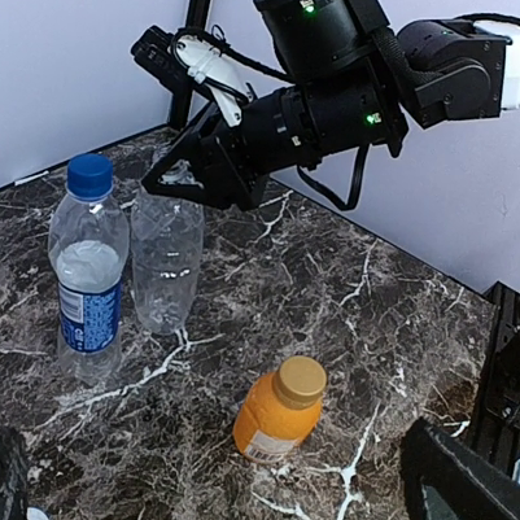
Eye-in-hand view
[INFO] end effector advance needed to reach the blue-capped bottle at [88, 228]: 21 centimeters
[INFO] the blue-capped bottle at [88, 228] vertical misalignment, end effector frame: down 4 centimeters
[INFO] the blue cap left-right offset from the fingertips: left 8 centimeters
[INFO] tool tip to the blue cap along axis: 21 centimeters
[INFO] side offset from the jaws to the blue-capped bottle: left 8 centimeters
